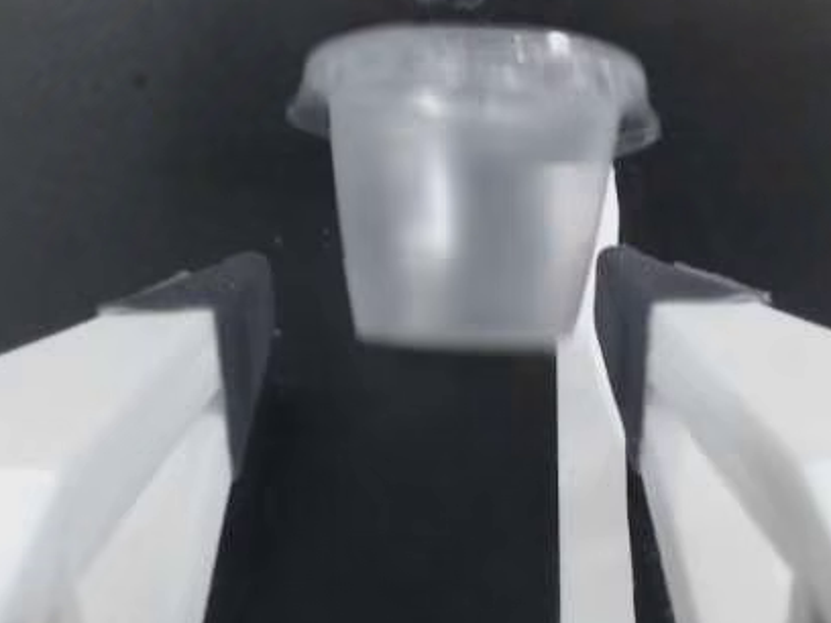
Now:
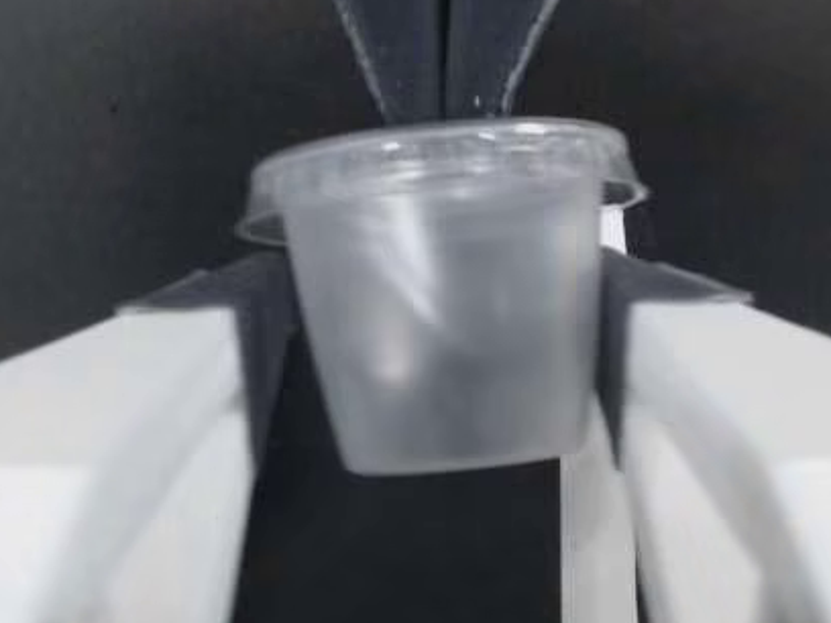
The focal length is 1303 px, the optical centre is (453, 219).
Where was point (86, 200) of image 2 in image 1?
[112, 164]
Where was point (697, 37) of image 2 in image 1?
[682, 8]
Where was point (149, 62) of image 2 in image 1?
[170, 37]
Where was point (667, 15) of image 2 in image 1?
out of view
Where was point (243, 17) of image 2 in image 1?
out of view
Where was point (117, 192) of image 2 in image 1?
[141, 156]
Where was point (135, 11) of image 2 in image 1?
out of view
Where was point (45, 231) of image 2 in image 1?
[75, 192]
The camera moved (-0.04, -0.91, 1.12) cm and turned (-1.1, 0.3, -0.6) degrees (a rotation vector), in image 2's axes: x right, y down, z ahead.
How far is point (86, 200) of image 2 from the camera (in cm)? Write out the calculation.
Match in image 1: (112, 164)
Lens distortion: small
With the camera's turn undone = (112, 164) rotated by (1.1, -0.3, 0.6) degrees = (105, 135)
Shift in y = 135 - 200 = -65 px
Pixels from centre = 135 - 219 = -84 px
Depth = (focal length * move down - pixels from centre * move ahead) / shift = (1303 * (-0.91) - (-84) * 1.12) / (-65) = (-1185.73 - (-94.08)) / (-65) = -1091.65 / (-65) = 16.8 cm
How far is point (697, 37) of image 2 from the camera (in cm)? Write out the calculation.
Match in image 1: (682, 8)
Lens distortion: small
With the camera's turn undone = (682, 8) rotated by (1.1, -0.3, 0.6) degrees = (678, -15)
Shift in y = -15 - 37 = -52 px
Pixels from centre = -15 - 219 = -234 px
Depth = (focal length * move down - pixels from centre * move ahead) / shift = (1303 * (-0.91) - (-234) * 1.12) / (-52) = (-1185.73 - (-262.08)) / (-52) = -923.65 / (-52) = 17.8 cm
